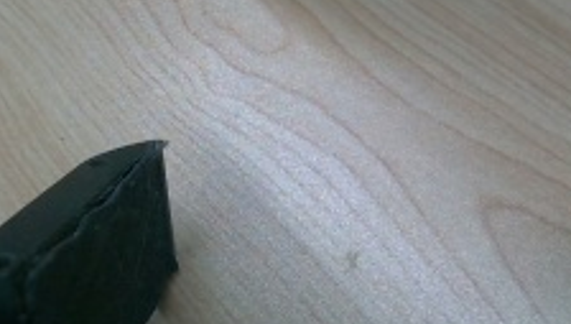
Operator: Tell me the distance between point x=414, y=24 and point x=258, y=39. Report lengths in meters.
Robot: around 0.034 m
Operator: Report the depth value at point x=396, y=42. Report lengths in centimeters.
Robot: around 11.6 cm
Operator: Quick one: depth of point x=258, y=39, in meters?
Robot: around 0.121 m
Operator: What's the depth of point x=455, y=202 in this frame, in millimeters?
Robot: around 100 mm
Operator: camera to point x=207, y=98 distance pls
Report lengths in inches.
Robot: around 4.6 in
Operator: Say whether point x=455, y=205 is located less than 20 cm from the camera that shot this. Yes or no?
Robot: yes
